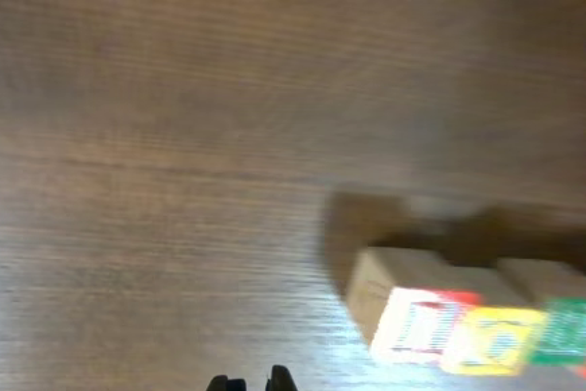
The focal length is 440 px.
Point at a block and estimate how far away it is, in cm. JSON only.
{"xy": [407, 298], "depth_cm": 14.5}
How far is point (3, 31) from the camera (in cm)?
12.2
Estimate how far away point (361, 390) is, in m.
0.202
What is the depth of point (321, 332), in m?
0.183
